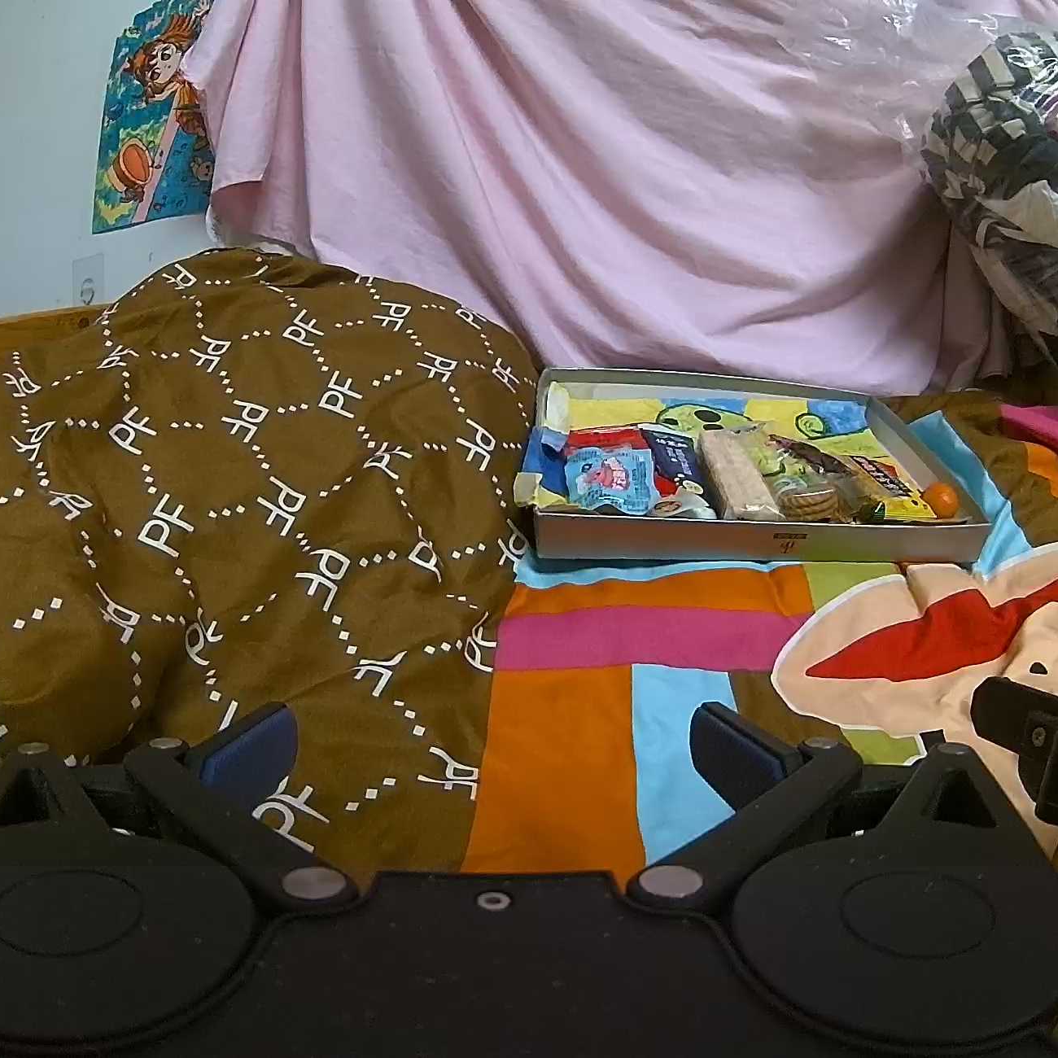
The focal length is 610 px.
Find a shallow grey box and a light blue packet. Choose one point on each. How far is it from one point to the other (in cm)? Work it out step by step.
Shallow grey box: pixel (755, 540), depth ≈ 36.9 cm
Light blue packet: pixel (605, 481), depth ≈ 40.8 cm
Difference in the image plane ≈ 10.2 cm
Depth difference = 40.8 − 36.9 = 3.9 cm
Straight-line distance = √(difference in the image plane² + depth difference²) = √(10.2² + 3.9²) = 10.9 cm
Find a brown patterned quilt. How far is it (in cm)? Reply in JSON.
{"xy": [160, 521], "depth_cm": 29.7}
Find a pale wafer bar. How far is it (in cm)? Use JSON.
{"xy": [731, 483], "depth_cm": 39.9}
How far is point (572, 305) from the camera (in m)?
0.573
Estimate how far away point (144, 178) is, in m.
0.594
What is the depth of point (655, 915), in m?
0.055
